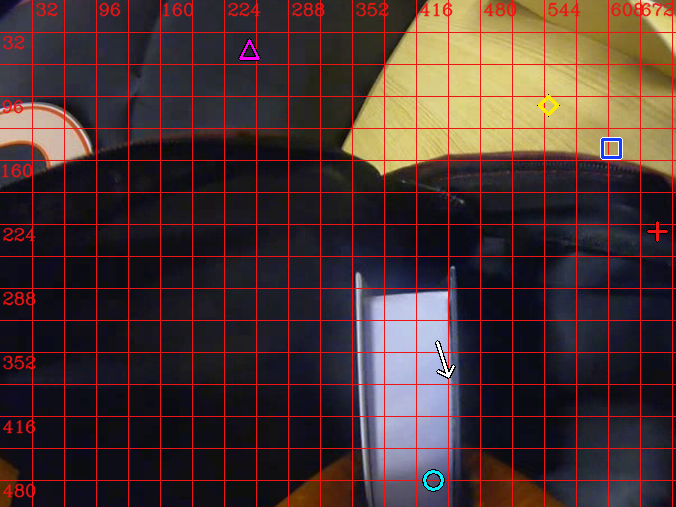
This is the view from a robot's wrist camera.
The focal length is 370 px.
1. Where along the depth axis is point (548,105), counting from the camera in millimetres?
220mm
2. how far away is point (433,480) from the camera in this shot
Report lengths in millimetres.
104mm
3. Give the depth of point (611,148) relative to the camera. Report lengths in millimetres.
173mm
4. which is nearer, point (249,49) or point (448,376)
point (448,376)
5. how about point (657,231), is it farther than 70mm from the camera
yes
